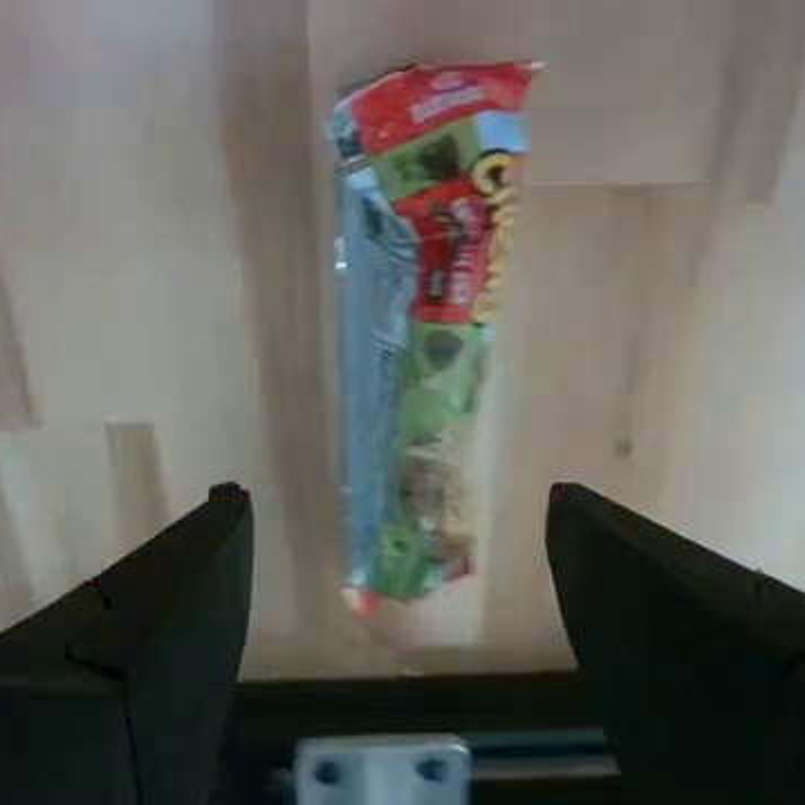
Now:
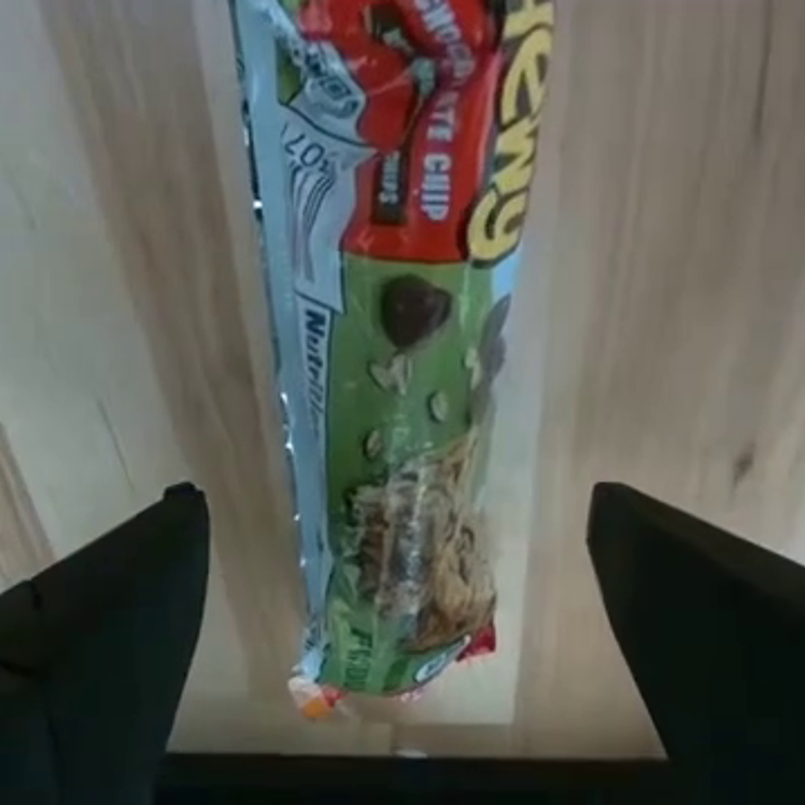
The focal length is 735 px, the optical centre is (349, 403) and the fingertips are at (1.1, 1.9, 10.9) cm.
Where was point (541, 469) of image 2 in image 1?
[502, 445]
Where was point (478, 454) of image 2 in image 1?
[473, 430]
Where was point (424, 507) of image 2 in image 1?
[443, 461]
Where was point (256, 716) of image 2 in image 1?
[302, 646]
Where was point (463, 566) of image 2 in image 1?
[457, 510]
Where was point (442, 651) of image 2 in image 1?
[443, 567]
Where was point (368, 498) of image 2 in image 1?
[412, 453]
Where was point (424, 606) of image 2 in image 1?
[436, 528]
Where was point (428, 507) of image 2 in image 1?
[445, 461]
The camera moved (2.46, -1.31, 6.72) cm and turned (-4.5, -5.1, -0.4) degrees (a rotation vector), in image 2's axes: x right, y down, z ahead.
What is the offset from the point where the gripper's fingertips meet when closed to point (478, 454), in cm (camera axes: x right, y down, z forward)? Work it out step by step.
Same point in image 1: (473, 430)
Lens distortion: small
Corrected for the turn = (473, 430) rotated by (4.5, 5.1, 0.4) degrees = (542, 373)
Disparity in y = 373 - 454 = -81 px
Pixels from centre = 373 - 403 = -30 px
Depth = (focal length · move down - pixels from centre · move ahead) / disparity = (735 · (-1.31) - (-30) · 6.72) / (-81) = (-962.85 - (-201.6)) / (-81) = -761.25 / (-81) = 9.4 cm
Right of the camera = (x - centre x) · depth / focal length = (478 - 349) · 9.4 / 735 = 1.6 cm
Down from the camera = (y - centre y) · depth / focal length = (454 - 403) · 9.4 / 735 = 0.7 cm
Offset = (right, down, depth) - fingertips = (1.6, 0.7, 9.4) - (1.1, 1.9, 10.9) = (0.5, -1.2, -1.5) cm
Between the fingers? maybe
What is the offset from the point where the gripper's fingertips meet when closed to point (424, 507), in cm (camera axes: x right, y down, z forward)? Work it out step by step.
Same point in image 1: (443, 461)
Lens distortion: small
Corrected for the turn = (443, 461) rotated by (4.5, 5.1, 0.4) degrees = (510, 404)
Disparity in y = 404 - 507 = -103 px
Pixels from centre = 404 - 403 = 1 px
Depth = (focal length · move down - pixels from centre · move ahead) / disparity = (735 · (-1.31) - 1 · 6.72) / (-103) = (-962.85 - 6.72) / (-103) = -969.57 / (-103) = 9.4 cm
Right of the camera = (x - centre x) · depth / focal length = (424 - 349) · 9.4 / 735 = 1.0 cm
Down from the camera = (y - centre y) · depth / focal length = (507 - 403) · 9.4 / 735 = 1.3 cm
Offset = (right, down, depth) - fingertips = (1.0, 1.3, 9.4) - (1.1, 1.9, 10.9) = (-0.1, -0.6, -1.5) cm
Between the fingers? yes
